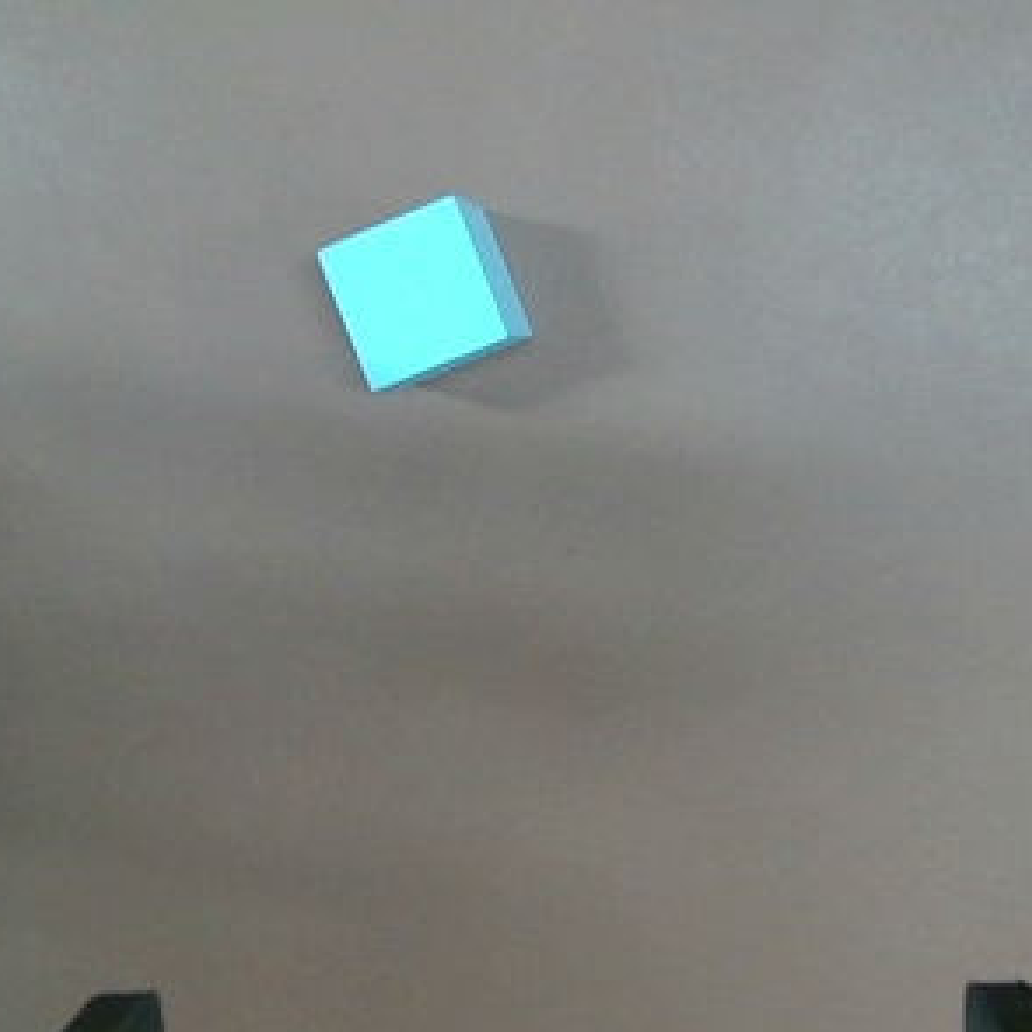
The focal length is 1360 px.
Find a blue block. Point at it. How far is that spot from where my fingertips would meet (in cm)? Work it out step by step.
Where the fingertips would meet: pixel (569, 1002), depth ≈ 16.4 cm
Blue block: pixel (421, 278), depth ≈ 52.3 cm
Ahead = object depth - fingertip depth = 52.3 - 16.4 = 35.9 cm
Right of the fingertips ≈ -8.1 cm
Down from the fingertips ≈ -14.9 cm
Total distance = √(ahead² + right² + down²) = √(35.9² + (-8.1)² + (-14.9)²) = 39.7 cm
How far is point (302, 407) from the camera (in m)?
0.598
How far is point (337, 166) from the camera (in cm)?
58.3
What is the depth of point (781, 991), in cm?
61.3
